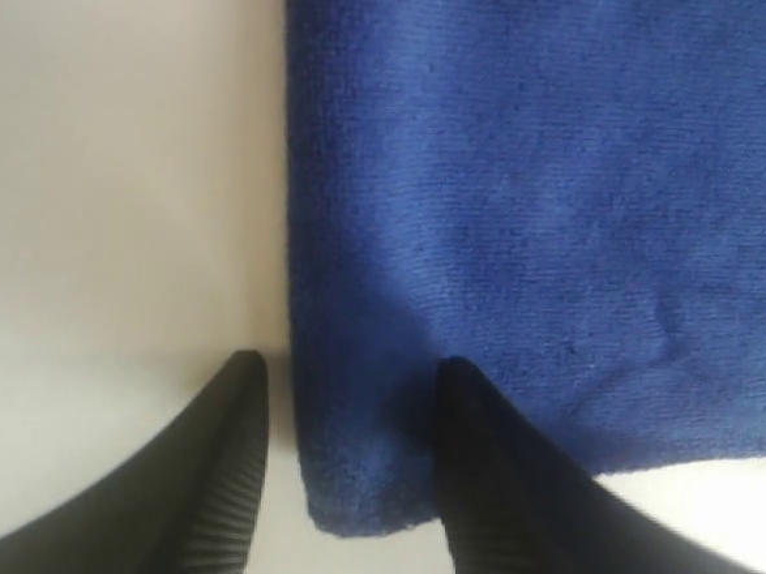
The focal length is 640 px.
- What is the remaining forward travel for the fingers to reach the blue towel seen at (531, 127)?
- 28mm.
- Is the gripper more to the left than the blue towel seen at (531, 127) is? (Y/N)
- Y.
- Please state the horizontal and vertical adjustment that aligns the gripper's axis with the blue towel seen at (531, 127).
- 37mm to the right, then 46mm up.
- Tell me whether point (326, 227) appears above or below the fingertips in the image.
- Above.
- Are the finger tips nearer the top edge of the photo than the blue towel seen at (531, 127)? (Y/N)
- N.
